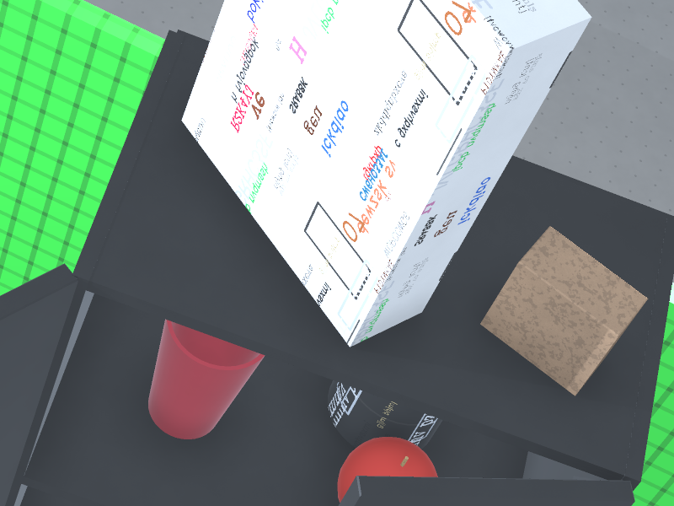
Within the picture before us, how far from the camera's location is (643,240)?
53.26 inches

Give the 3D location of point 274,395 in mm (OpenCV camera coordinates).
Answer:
(-46, 103, 1496)

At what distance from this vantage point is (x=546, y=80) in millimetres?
1081

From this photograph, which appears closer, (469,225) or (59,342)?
(469,225)

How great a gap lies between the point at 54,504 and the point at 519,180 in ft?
1.756

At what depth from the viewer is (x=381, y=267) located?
1179mm

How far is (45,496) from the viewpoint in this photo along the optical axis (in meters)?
1.672

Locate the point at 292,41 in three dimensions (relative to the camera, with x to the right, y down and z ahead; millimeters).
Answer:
(-25, -120, 1168)

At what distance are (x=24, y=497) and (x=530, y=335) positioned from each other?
574mm

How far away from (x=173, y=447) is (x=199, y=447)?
19 mm

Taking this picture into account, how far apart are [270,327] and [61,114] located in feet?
1.833

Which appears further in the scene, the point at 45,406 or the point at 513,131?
the point at 45,406

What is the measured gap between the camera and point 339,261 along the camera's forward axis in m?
1.212

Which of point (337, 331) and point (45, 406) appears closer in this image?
point (337, 331)

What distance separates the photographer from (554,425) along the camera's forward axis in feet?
4.093

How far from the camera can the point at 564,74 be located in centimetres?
334.5

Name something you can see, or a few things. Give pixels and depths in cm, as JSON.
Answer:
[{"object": "box", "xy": [373, 131], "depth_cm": 113.6}]

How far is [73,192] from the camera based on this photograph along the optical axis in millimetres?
1800
